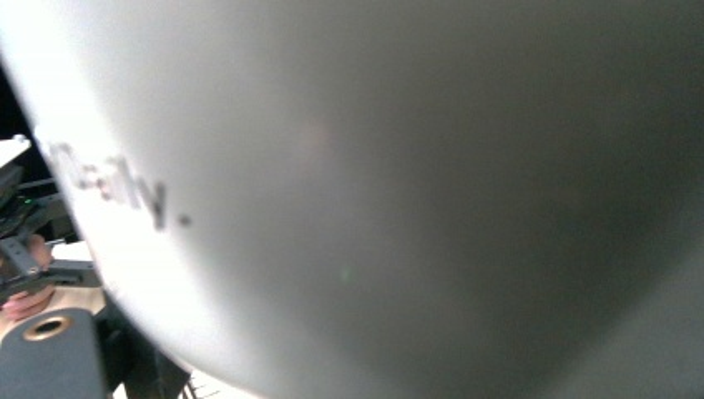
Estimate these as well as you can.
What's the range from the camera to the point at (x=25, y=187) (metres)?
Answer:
0.325 metres from the camera.
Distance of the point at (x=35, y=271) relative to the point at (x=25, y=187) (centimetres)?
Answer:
It comes to 10.1 centimetres.
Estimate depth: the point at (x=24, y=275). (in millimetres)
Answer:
Around 270 millimetres.
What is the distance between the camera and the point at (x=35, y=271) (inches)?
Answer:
It's roughly 10.7 inches from the lens.
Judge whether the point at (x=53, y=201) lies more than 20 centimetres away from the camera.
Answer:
yes
